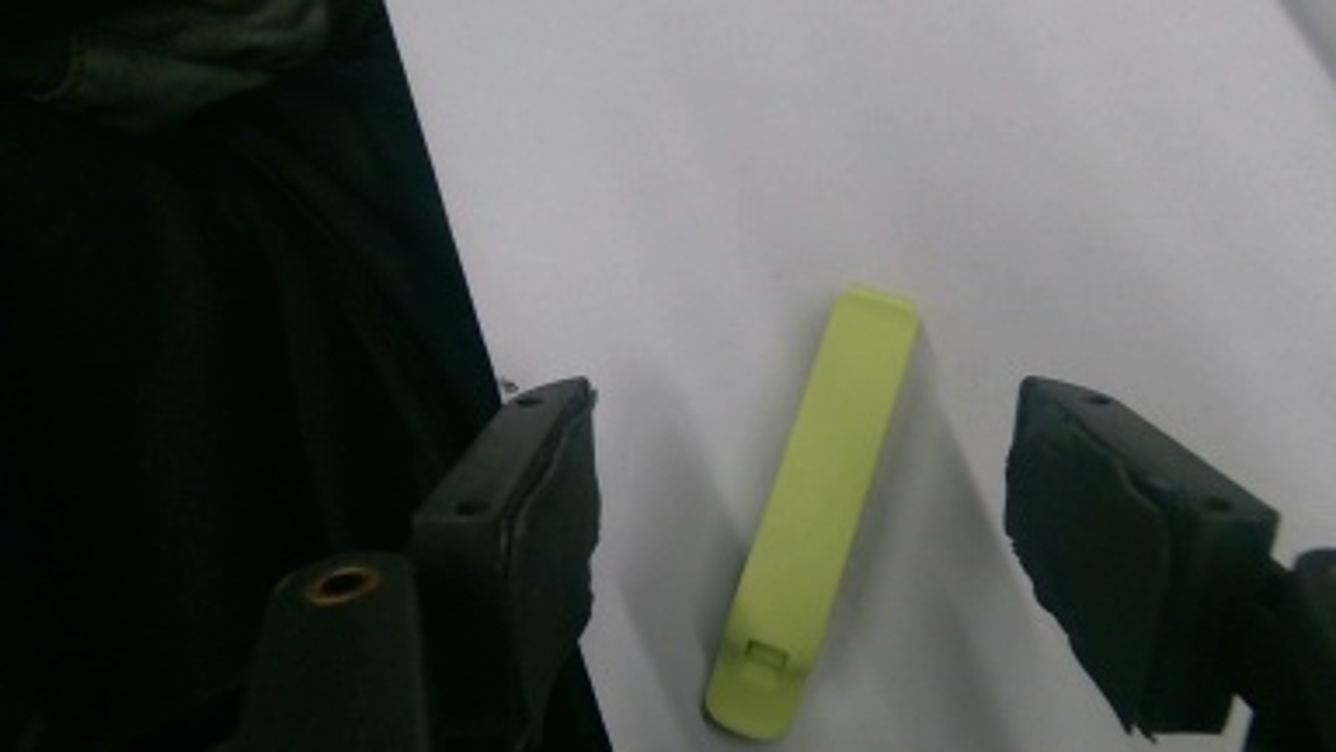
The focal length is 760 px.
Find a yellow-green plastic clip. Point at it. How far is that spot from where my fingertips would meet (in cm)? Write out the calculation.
Where the fingertips would meet: pixel (796, 426), depth ≈ 11.2 cm
Yellow-green plastic clip: pixel (819, 506), depth ≈ 11.1 cm
Ahead = object depth - fingertip depth = 11.1 - 11.2 = -0.1 cm
Right of the fingertips ≈ 0.3 cm
Down from the fingertips ≈ 1.2 cm
Distance = sqrt(ahead^2 + right^2 + down^2) = sqrt((-0.1)^2 + 0.3^2 + 1.2^2) = 1.2 cm
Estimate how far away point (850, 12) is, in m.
0.136
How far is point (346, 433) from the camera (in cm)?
16.6
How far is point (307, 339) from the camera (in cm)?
17.4
